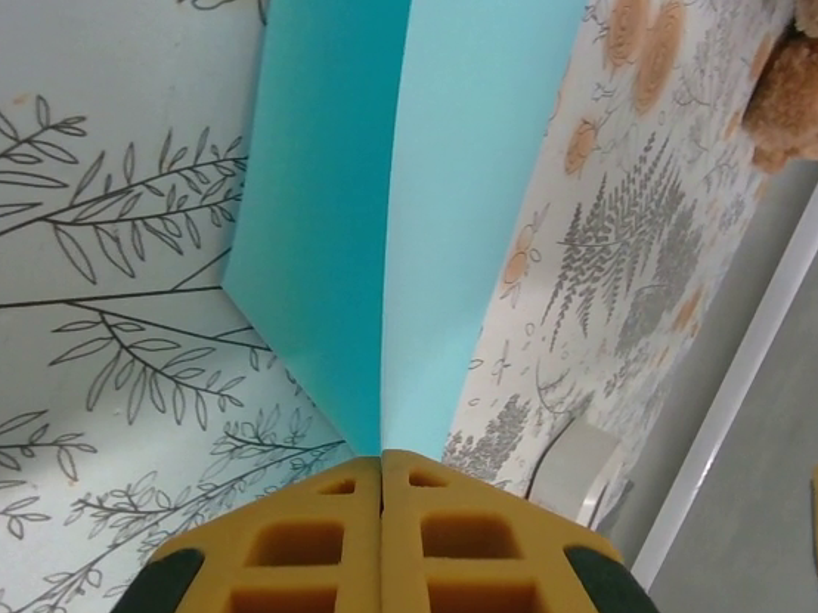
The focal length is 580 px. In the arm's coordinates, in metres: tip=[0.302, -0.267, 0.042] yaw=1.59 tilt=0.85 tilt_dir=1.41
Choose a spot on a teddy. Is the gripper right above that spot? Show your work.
Teddy: at (798, 110)
Going straight down, the gripper lands at: (255, 387)
Gap right in the picture: about 0.375 m
Gap up in the picture: about -0.035 m, after correcting for the viewing angle (in raw pixels, the point is above the landing spot)
Picture right, in the arm's axes = (cos(yaw), sin(yaw)) = (cos(1.59), sin(1.59)) = (-0.019, 1.000)
Picture up, in the arm's axes = (-sin(yaw), cos(yaw)) = (-1.000, -0.019)
Move = gap right * picture right + gap up * picture up = 0.375 * (-0.019, 1.000) + (-0.035) * (-1.000, -0.019) = (0.028, 0.376) m
New position = tip + move = (0.302, -0.267) + (0.028, 0.376) = (0.330, 0.109) m
Distance to move = sqrt(0.028^2 + 0.376^2) = 0.377 m
Lined up (within 0.02 m)? 0.377 >= 0.02, so no
